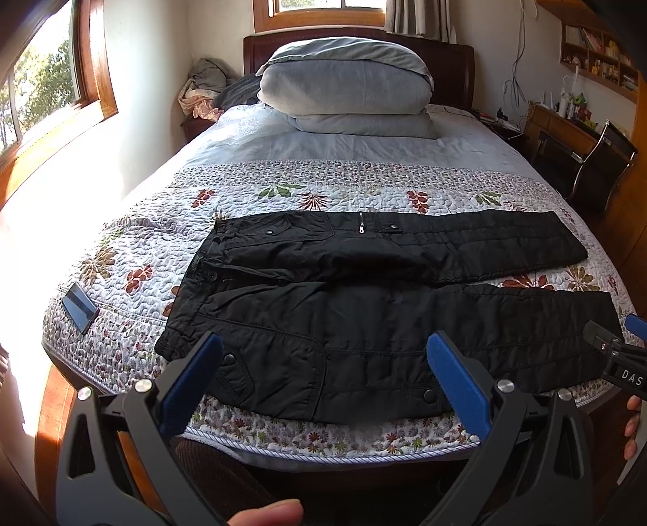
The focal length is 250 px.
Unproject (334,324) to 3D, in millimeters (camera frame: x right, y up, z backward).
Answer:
(13, -80, -343)

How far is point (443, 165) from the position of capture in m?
0.751

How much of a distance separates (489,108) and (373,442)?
2390 mm

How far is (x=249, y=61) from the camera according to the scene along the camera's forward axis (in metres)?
1.327

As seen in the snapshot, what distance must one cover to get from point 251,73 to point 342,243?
182.1cm

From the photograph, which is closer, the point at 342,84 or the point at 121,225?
the point at 121,225

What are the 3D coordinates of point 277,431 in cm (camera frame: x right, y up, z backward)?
(-6.1, -21.2, -26.7)

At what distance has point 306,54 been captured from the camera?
73.0 cm

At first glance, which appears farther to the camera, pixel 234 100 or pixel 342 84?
pixel 234 100

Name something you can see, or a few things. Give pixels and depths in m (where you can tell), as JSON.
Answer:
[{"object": "floral quilt", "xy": [307, 190], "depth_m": 0.649}, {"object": "phone", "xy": [80, 306]}]

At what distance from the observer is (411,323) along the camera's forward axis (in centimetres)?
34.5

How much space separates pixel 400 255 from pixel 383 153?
1.891ft

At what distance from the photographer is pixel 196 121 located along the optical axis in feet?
4.848

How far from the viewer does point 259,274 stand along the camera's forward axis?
1.299ft

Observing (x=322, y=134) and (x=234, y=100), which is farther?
(x=234, y=100)

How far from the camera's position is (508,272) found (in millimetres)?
396

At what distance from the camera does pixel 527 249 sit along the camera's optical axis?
42.3cm

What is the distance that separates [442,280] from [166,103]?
202.1 cm
